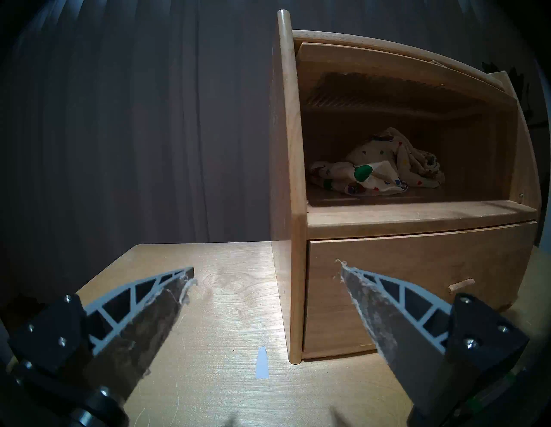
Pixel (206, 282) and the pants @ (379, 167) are 35 cm apart.
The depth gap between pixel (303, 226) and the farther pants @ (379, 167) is 9 cm.
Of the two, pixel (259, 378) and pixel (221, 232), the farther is pixel (221, 232).
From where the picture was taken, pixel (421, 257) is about 20 cm away.
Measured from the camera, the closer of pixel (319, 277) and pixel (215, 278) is pixel (319, 277).
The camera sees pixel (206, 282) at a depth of 39 cm.
